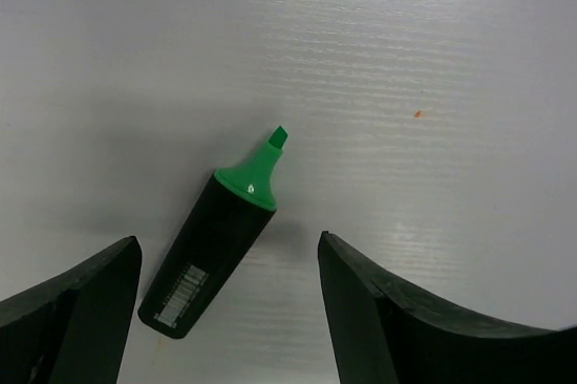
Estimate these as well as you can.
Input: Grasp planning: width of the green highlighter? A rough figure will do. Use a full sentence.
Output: Side to side, the width of the green highlighter is about 3 centimetres.
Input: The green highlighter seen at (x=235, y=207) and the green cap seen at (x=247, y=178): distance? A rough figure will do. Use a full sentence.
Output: The green cap seen at (x=247, y=178) lies at a distance from the green highlighter seen at (x=235, y=207) of about 1 centimetre.
